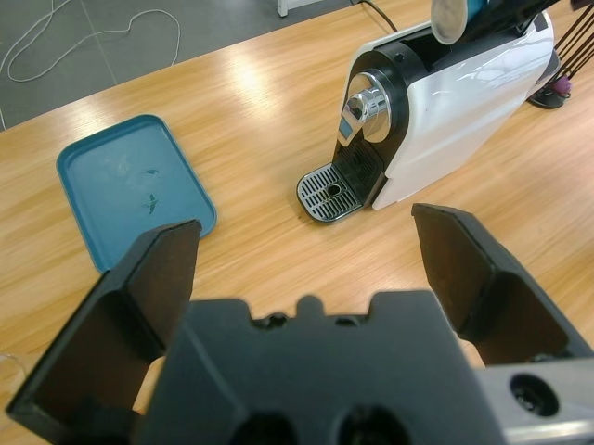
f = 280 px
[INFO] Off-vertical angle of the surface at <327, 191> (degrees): 88
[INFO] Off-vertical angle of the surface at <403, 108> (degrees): 4
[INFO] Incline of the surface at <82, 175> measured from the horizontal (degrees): 1
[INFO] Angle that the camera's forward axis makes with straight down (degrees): 23
